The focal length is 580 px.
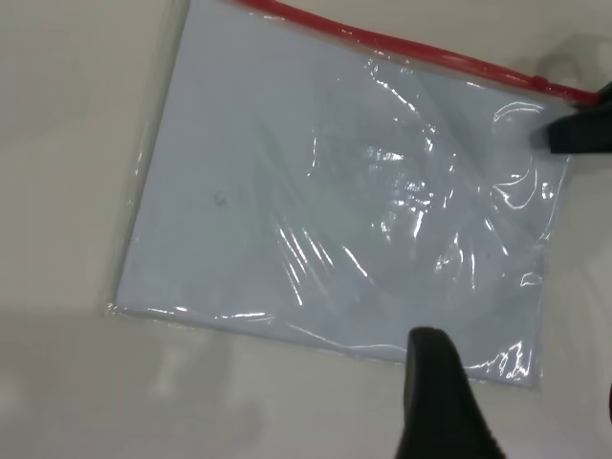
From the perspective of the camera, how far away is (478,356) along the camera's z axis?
40.9 cm

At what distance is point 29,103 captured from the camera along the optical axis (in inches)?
13.11

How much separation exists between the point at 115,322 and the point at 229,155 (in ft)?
0.402

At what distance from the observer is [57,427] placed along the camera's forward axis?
1.020ft

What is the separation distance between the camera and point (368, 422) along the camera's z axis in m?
0.374

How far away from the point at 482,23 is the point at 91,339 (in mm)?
365

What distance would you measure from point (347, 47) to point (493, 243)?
0.576 ft

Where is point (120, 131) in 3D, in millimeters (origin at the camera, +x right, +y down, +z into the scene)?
(-113, -62, 349)

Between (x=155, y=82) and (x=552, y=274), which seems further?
(x=552, y=274)

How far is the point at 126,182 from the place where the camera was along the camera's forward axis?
345mm

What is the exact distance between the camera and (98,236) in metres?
0.334

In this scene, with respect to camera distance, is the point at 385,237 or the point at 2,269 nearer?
the point at 2,269

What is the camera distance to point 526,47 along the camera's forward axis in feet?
1.556

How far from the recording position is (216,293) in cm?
35.3

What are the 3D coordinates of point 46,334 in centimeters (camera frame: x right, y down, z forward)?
(-14.2, 5.2, 31.7)

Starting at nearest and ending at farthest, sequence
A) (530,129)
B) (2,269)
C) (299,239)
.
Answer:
(2,269) < (299,239) < (530,129)

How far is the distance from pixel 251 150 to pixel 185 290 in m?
0.098

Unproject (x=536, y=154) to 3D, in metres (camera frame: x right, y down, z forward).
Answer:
(0.174, -0.064, 0.458)

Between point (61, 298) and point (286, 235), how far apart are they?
0.136 meters

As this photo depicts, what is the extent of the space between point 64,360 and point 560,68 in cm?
42.7

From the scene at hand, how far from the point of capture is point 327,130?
39.7cm

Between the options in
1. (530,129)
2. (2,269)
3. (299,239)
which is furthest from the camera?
(530,129)

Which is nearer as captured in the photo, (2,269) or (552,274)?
(2,269)
